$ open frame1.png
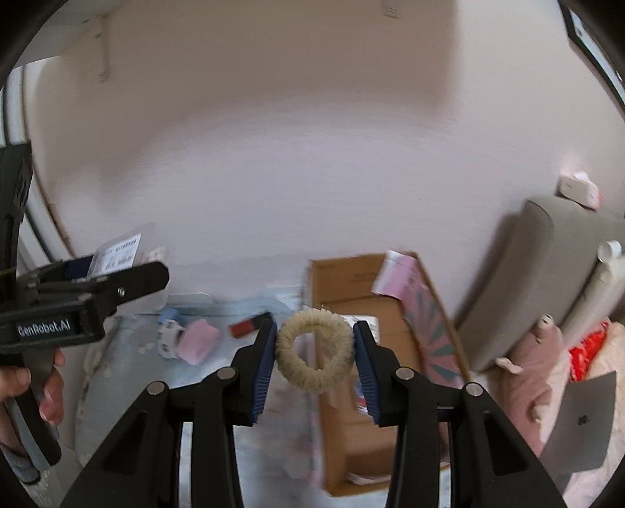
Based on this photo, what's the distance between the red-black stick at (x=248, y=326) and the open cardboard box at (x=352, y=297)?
Approximately 190 millimetres.
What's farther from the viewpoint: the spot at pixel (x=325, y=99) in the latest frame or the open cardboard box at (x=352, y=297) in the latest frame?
The open cardboard box at (x=352, y=297) in the latest frame.
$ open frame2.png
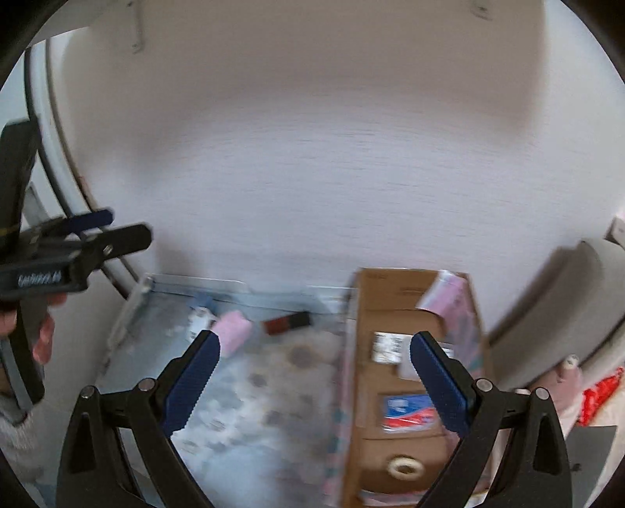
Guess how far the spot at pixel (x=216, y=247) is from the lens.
Approximately 378 millimetres.
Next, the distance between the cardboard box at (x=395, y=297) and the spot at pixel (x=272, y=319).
Approximately 226 millimetres.
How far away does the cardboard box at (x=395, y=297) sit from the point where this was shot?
Approximately 389 millimetres.
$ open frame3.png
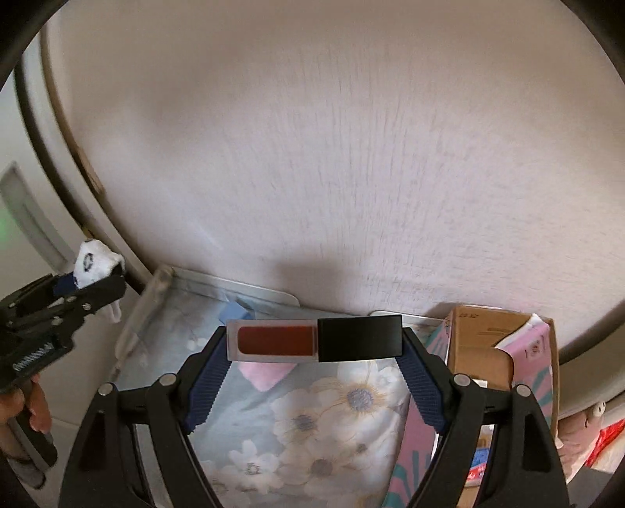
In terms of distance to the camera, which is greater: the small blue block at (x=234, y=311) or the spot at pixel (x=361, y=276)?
The small blue block at (x=234, y=311).
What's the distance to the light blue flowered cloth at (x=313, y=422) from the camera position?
Approximately 295 millimetres.
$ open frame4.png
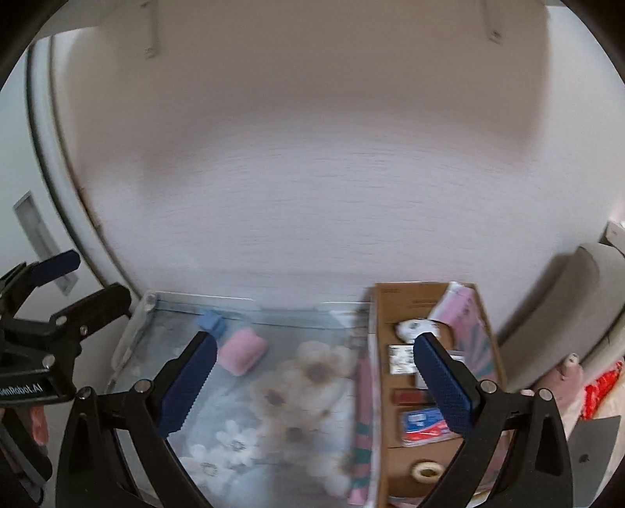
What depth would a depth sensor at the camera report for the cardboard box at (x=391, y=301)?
Approximately 391 millimetres.
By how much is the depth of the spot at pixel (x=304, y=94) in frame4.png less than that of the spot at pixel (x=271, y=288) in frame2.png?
189 millimetres.
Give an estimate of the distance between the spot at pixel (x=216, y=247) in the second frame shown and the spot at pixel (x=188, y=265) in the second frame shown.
Approximately 92 millimetres.
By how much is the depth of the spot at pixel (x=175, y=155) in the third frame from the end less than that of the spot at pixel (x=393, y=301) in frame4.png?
107 millimetres.
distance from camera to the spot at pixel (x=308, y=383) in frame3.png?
Approximately 335 millimetres.
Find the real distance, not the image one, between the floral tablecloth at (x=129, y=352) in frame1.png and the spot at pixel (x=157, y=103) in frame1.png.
Approximately 440 millimetres.
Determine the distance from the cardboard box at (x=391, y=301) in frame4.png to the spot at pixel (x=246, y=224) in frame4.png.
Approximately 269 millimetres.
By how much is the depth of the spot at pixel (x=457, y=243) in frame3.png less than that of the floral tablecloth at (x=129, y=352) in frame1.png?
133 millimetres.
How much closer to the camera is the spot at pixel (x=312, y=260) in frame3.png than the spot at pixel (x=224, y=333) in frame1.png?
111 millimetres.
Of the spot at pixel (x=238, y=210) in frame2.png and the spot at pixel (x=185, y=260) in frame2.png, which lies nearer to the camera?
The spot at pixel (x=238, y=210) in frame2.png.
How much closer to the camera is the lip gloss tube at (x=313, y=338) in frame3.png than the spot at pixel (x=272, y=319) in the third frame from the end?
341 millimetres.
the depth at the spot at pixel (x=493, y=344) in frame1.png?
Approximately 440 millimetres.
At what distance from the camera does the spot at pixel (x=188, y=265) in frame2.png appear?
Approximately 418 millimetres.
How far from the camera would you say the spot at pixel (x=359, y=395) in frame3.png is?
Approximately 315 millimetres.
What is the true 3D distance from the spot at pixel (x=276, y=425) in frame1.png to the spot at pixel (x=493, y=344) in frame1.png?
Approximately 523 millimetres.
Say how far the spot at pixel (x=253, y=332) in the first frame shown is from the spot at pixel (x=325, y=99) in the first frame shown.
Approximately 370 millimetres.
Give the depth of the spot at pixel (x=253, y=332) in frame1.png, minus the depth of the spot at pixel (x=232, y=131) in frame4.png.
122 millimetres.
